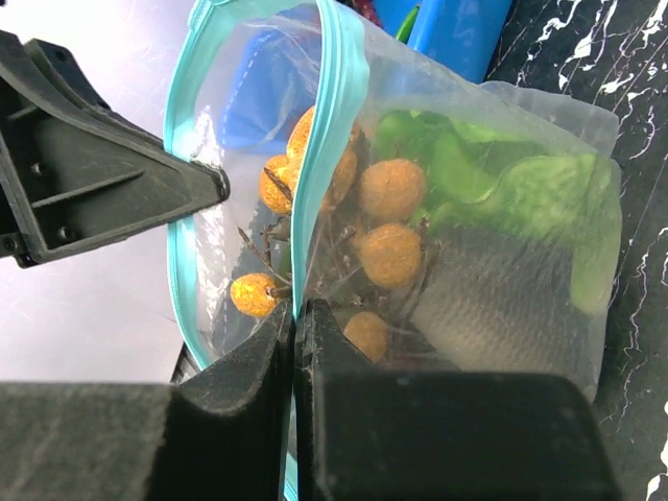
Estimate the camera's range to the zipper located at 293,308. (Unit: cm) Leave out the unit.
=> 13.1
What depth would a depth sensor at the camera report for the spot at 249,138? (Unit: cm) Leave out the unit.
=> 19.2
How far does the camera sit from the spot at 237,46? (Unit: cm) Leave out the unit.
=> 18.7
